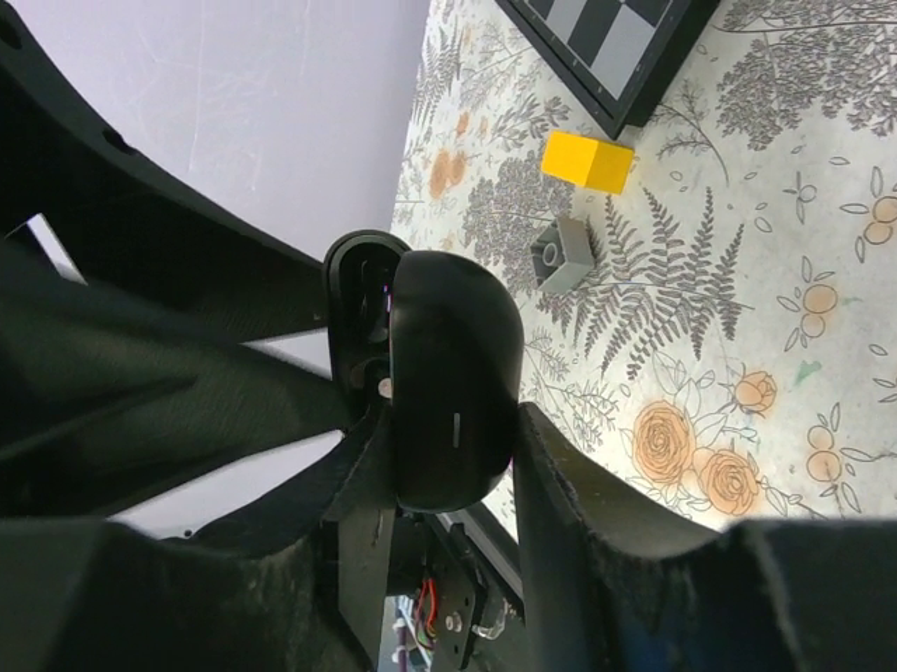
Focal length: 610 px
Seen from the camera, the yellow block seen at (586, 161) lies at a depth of 0.32 m.
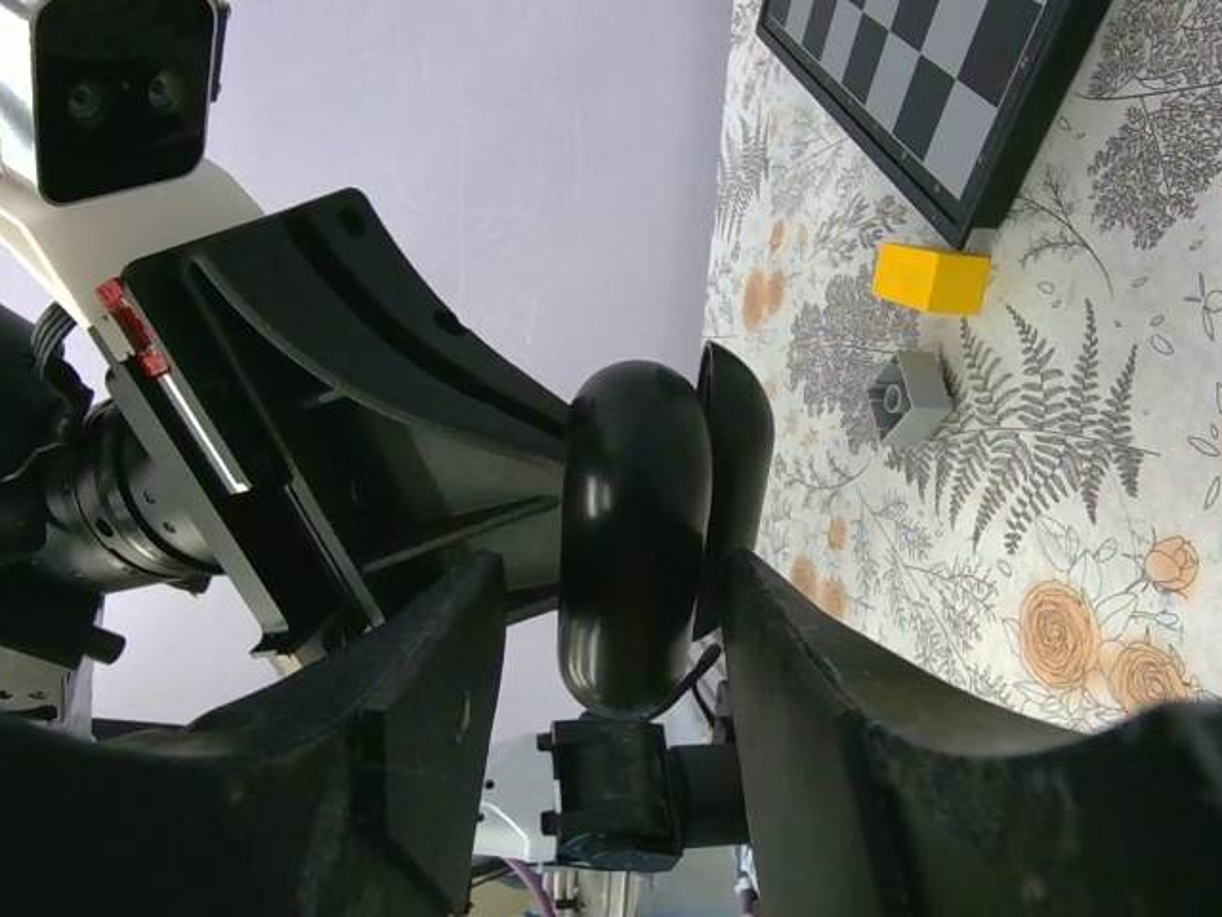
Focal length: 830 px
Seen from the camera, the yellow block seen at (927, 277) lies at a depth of 0.34 m.
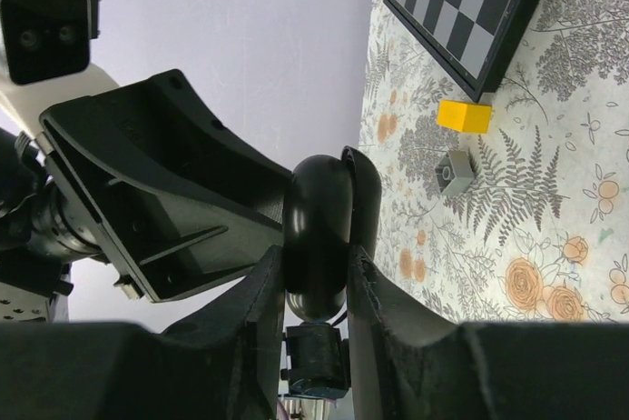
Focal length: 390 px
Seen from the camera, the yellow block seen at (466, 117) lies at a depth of 0.34 m.
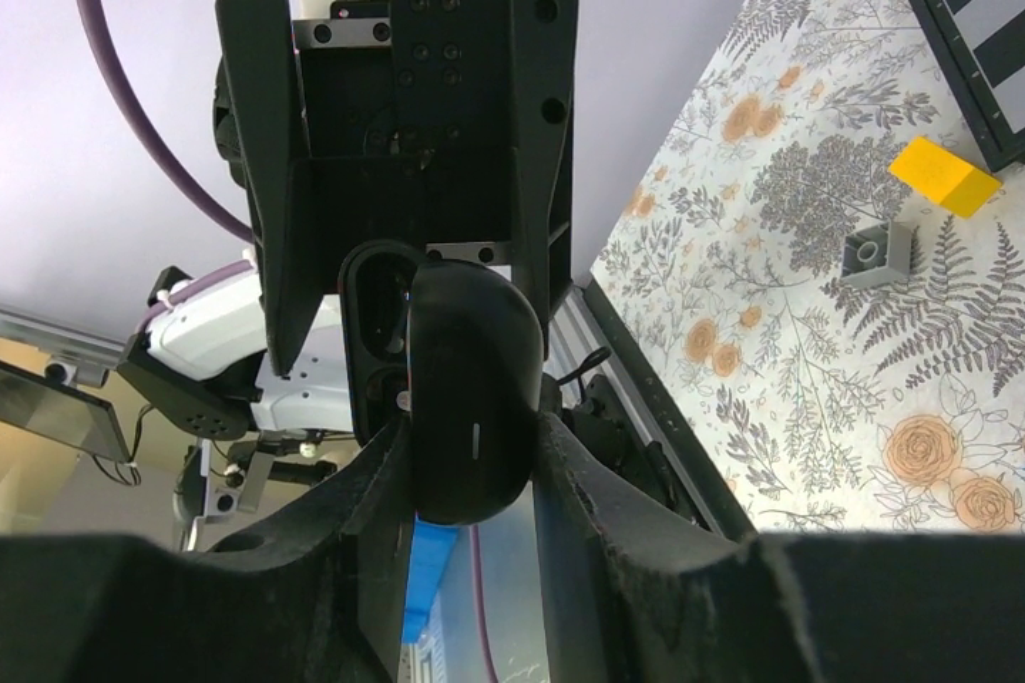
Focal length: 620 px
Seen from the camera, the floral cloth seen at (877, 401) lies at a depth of 0.37 m.
